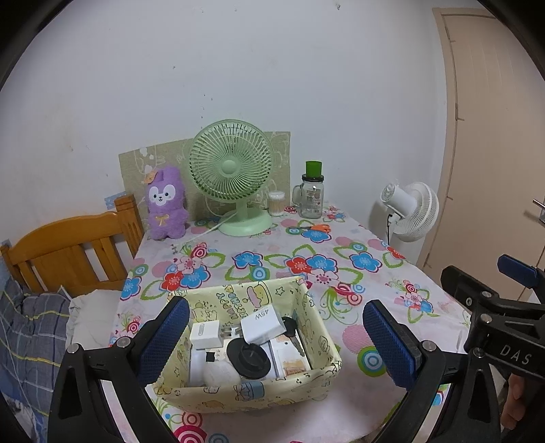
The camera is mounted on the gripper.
Tell me the distance between the camera and pixel (117, 139). [cm]
Answer: 48.1 cm
Of the black lid seen at (248, 357) and the fabric basket seen at (272, 391), which lies nearer to the camera?
Answer: the fabric basket
How far does pixel (240, 63) sit from the key seen at (292, 332)? [cm]
Answer: 74.5 cm
